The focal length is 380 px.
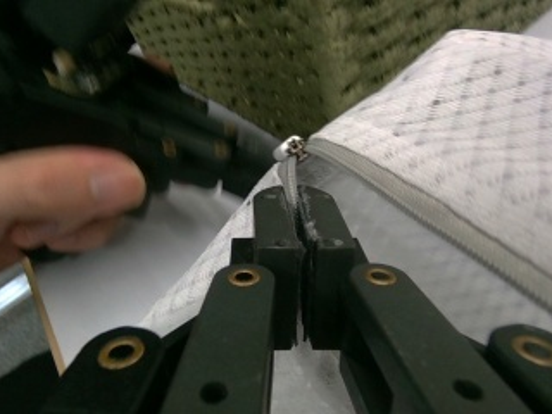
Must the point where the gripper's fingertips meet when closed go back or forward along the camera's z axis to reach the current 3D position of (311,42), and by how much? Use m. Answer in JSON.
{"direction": "forward", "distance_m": 0.040}

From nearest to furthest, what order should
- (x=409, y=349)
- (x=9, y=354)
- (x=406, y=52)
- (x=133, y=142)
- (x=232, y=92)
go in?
(x=409, y=349) → (x=133, y=142) → (x=406, y=52) → (x=232, y=92) → (x=9, y=354)

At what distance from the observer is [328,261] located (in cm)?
7.8

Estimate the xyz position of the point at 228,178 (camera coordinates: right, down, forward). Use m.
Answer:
(-0.020, -0.012, 0.155)

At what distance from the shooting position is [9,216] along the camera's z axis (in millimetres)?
132

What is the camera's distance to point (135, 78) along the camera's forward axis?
16.0cm

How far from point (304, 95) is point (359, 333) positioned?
0.441 ft

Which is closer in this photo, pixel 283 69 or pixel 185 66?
pixel 283 69

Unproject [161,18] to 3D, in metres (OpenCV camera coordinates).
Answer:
(-0.082, -0.135, 0.265)

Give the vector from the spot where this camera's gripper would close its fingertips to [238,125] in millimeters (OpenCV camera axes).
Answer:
(-31, -61, 139)

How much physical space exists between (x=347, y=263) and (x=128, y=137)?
9.2cm

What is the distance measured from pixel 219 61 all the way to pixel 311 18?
0.102 metres

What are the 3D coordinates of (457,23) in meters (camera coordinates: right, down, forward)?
(0.094, -0.095, 0.194)

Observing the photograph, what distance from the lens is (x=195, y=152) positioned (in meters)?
0.142

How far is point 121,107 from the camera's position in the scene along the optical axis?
14.5 cm

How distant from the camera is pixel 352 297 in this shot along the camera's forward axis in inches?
2.77

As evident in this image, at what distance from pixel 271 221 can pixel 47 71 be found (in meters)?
0.099

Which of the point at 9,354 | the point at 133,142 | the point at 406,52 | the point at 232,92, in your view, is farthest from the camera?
the point at 9,354

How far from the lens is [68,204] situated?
0.419 ft

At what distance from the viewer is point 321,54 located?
0.153m

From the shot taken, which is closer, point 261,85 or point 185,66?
point 261,85

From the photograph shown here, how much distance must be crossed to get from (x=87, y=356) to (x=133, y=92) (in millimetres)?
127

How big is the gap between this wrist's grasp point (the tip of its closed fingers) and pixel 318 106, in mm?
84

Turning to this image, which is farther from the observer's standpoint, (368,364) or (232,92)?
(232,92)

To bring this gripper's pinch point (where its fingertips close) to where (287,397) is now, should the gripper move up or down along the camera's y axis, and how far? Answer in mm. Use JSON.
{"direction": "down", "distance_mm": 55}

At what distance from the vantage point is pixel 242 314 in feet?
0.203
